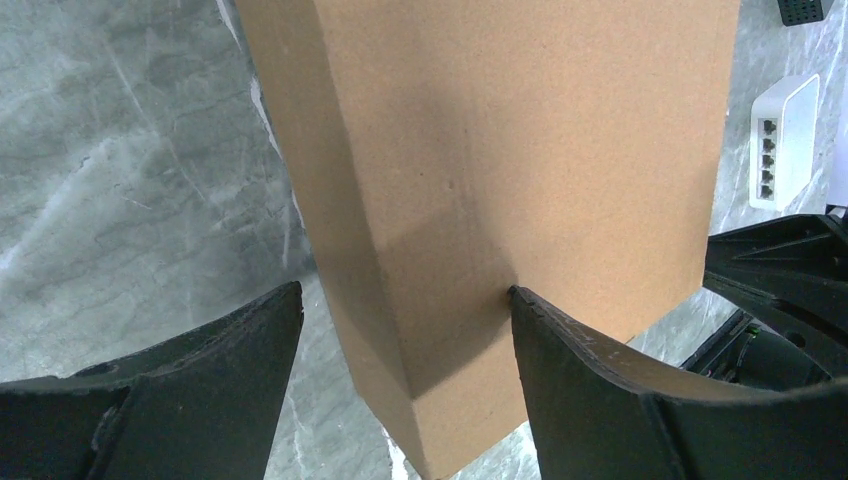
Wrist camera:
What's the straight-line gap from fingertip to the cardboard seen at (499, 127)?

0.063 metres, roughly.

